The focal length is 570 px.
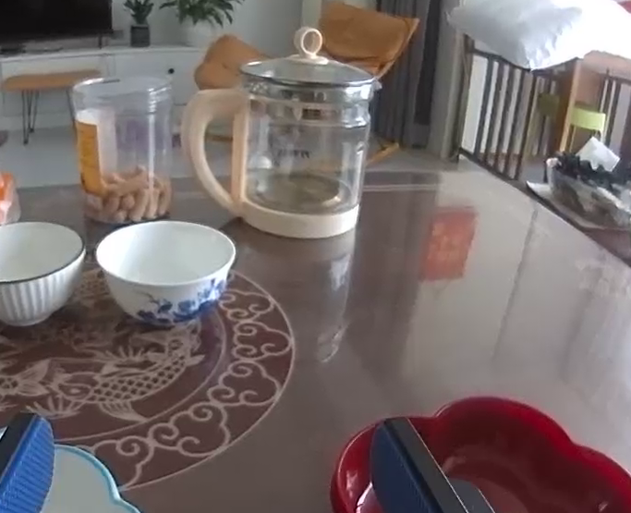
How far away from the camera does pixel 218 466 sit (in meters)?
0.329

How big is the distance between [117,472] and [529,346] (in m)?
0.364

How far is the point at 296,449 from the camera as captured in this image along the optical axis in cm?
35.1

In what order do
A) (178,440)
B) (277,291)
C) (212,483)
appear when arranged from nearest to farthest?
(212,483)
(178,440)
(277,291)

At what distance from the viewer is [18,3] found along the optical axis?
2.445m

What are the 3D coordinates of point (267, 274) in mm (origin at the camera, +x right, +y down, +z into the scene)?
(-46, 17, 551)

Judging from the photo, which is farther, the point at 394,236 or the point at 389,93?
the point at 389,93

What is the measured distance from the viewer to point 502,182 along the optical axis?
0.906 m

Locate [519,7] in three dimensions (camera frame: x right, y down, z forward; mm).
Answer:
(778, -891, 1855)

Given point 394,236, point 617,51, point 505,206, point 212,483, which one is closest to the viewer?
point 212,483

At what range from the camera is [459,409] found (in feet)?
1.058

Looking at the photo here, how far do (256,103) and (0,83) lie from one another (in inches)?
98.24

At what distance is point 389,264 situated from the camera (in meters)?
0.598

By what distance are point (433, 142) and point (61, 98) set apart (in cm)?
187.5

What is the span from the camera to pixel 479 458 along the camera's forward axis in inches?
12.75

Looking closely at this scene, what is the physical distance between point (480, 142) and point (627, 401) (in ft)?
7.555

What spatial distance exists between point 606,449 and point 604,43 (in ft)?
6.327

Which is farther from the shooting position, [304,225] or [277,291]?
[304,225]

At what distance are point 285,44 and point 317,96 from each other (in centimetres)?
268.8

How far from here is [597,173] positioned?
97.8 centimetres

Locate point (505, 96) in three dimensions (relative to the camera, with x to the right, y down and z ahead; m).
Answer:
(0.874, -0.706, 2.401)

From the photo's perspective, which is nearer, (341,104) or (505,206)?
(341,104)

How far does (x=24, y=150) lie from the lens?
2384 millimetres
